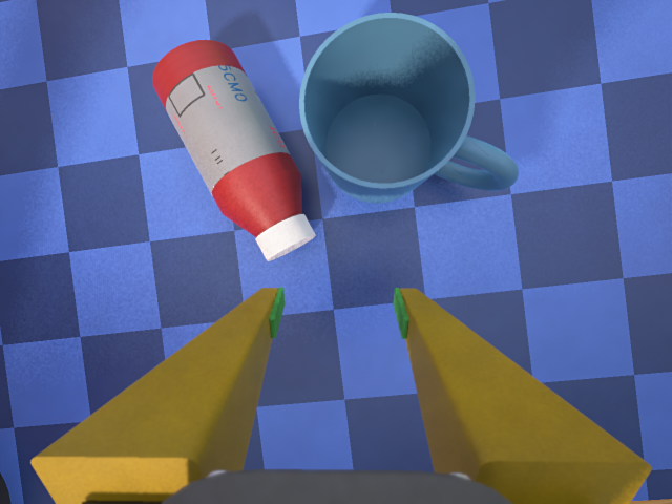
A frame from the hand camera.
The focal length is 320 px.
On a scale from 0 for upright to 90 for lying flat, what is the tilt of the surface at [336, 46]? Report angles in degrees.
About 2°

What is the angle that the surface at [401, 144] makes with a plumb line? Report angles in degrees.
About 90°

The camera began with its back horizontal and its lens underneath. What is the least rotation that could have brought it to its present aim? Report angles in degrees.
About 5°

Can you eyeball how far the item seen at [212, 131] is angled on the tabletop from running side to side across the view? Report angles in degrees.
About 61°

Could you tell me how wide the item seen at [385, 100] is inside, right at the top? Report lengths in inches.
About 3 inches

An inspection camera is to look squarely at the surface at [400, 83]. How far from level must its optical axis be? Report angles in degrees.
About 2°

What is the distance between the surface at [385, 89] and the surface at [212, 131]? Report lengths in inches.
About 4 inches

